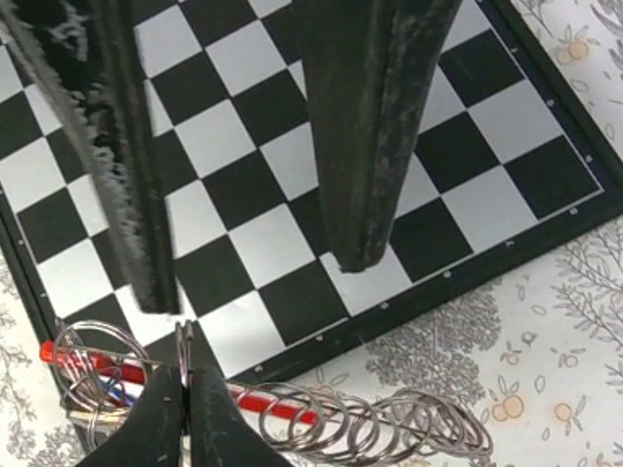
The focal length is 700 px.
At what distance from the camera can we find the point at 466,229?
0.385m

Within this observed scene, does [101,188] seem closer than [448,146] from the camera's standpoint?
Yes

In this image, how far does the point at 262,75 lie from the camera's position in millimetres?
412

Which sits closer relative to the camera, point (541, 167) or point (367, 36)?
point (367, 36)

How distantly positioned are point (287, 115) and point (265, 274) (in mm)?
92

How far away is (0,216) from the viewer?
1.292ft

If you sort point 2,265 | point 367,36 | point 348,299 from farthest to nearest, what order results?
point 2,265 > point 348,299 > point 367,36

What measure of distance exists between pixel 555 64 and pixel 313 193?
5.68 inches

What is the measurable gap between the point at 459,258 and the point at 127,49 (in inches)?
12.22

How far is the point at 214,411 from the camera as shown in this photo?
0.361 feet

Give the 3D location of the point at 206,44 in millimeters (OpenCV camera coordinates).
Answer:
(-63, -111, 418)

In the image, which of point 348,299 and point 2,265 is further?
point 2,265

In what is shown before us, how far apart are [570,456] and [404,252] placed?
132mm

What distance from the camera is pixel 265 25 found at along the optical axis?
42.0 centimetres

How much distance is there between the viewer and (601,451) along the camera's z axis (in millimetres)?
373

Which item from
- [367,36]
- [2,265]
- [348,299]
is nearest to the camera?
[367,36]

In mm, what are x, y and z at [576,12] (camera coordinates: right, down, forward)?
(146, -124, 439)

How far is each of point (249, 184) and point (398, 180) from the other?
28.4 centimetres

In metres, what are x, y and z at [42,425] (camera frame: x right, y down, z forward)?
(-0.155, 0.111, 0.381)

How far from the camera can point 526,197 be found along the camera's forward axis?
0.389 metres

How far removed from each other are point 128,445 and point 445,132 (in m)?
0.331

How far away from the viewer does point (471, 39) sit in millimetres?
413

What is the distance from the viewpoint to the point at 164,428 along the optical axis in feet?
0.331
